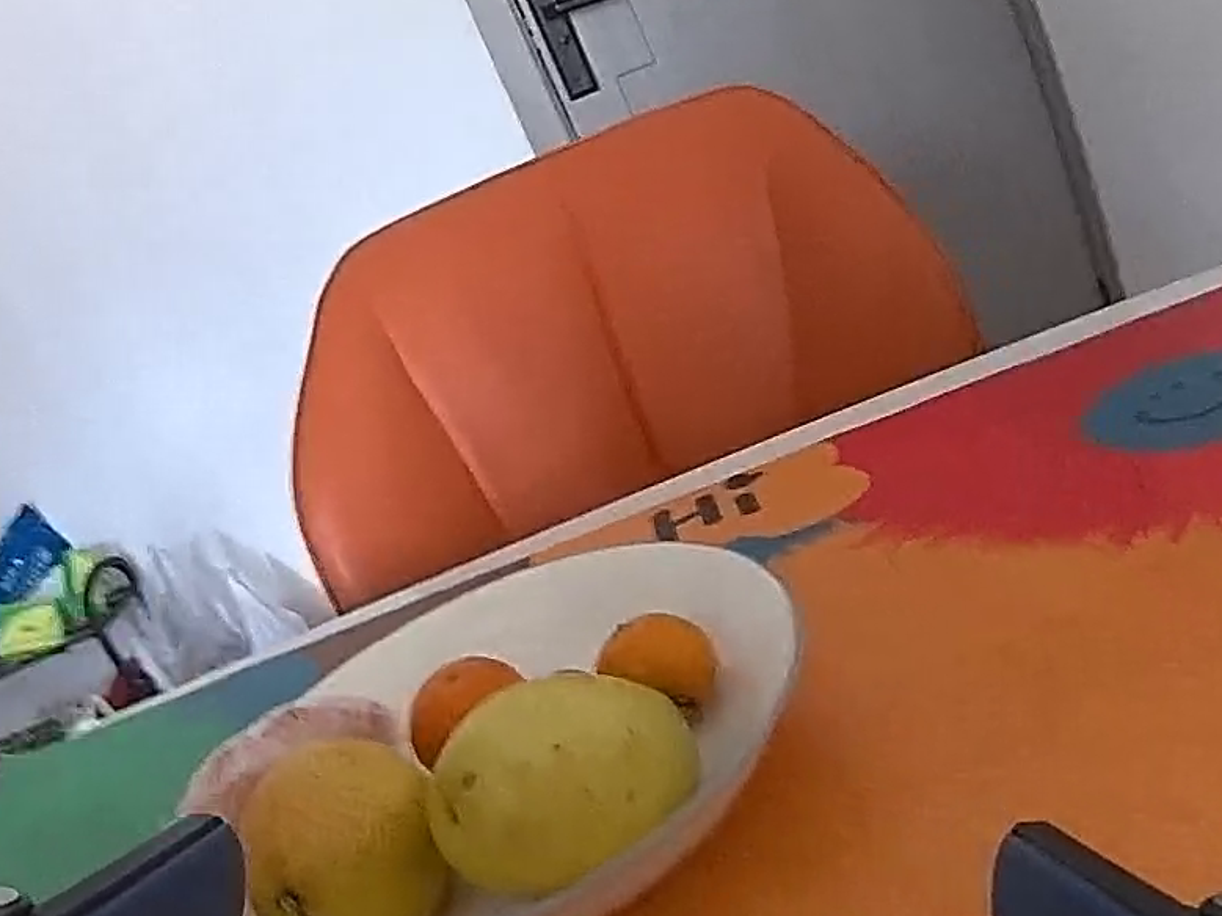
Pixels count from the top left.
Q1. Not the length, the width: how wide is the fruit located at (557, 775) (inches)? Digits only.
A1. 2.0

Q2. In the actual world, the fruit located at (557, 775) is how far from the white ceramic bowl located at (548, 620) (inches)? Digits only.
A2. 6.1

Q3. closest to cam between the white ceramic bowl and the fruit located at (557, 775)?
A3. fruit

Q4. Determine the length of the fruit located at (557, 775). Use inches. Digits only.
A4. 2.8

